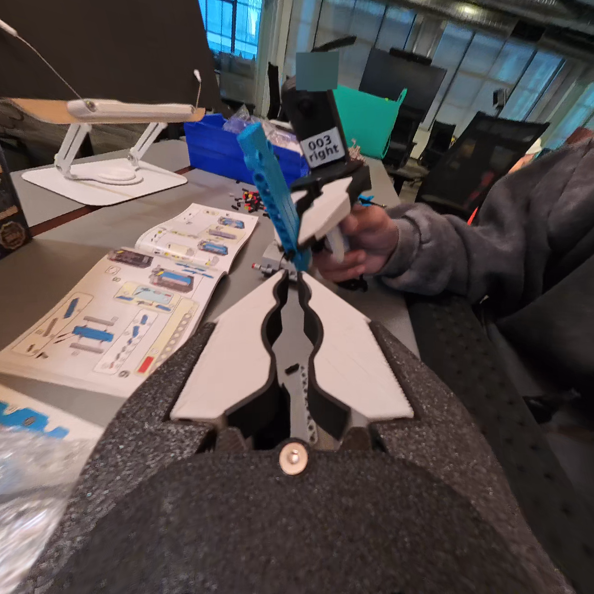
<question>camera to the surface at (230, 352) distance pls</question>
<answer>Approximately 0.3 ft</answer>
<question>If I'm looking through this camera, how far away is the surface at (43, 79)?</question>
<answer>Approximately 0.9 ft</answer>
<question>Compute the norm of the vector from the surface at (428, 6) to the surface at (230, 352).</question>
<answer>Approximately 23.0 ft</answer>
